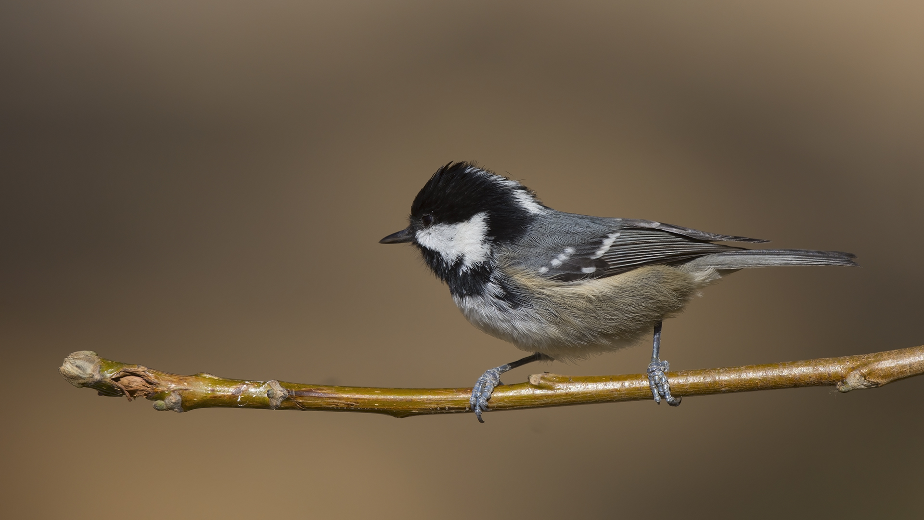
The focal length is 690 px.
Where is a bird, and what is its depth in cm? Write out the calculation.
Pixel: (567, 269)
Edges: (382, 240), (855, 266)
Size in the image = sqrt((855 - 382)^2 + (266 - 240)^2) = 474 px
True size: about 10.7 cm
Depth = focal length * true size / size in the image = 690 * 10.7 / 474 = 15.6 cm
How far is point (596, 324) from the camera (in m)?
0.151
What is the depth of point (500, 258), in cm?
15.5
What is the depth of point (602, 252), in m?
0.160
